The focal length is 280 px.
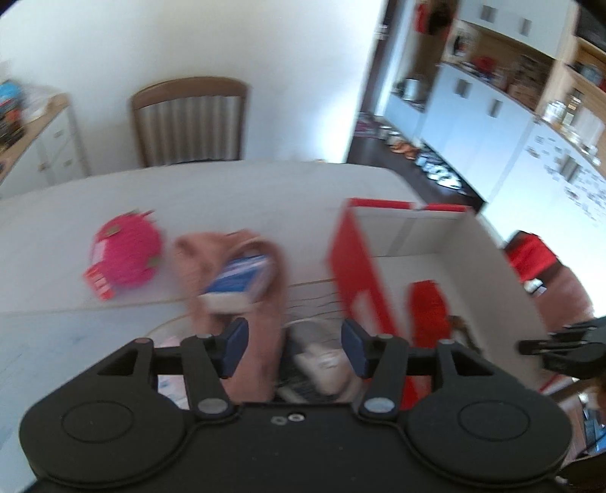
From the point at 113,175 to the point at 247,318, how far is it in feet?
1.411

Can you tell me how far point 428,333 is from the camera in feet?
0.991

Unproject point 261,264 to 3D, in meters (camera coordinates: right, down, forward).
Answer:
(-0.039, 0.006, 0.306)

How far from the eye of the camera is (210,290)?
0.917 feet

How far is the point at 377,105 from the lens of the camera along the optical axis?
2703 mm

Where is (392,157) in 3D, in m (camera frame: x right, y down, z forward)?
(0.834, -0.882, 2.286)

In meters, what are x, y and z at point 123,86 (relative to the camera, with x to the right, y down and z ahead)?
(-0.684, -0.671, 0.797)

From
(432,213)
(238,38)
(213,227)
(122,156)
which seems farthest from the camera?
(122,156)

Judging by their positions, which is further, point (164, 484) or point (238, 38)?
point (238, 38)

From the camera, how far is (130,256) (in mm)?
278

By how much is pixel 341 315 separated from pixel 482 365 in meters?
0.268

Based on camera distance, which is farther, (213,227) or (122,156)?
(122,156)

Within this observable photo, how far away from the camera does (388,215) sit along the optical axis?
334mm

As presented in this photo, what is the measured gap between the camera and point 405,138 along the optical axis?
2469 millimetres

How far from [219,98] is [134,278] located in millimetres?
902

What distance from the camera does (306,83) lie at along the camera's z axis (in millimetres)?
1043

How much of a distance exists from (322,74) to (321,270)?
1.030m

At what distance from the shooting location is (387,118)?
2.678 m

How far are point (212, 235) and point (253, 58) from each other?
93.9 cm

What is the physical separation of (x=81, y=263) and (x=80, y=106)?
959mm

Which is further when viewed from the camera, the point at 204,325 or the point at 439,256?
the point at 439,256

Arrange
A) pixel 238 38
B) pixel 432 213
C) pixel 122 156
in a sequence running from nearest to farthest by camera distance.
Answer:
pixel 432 213
pixel 238 38
pixel 122 156

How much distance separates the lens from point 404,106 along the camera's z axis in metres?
2.382
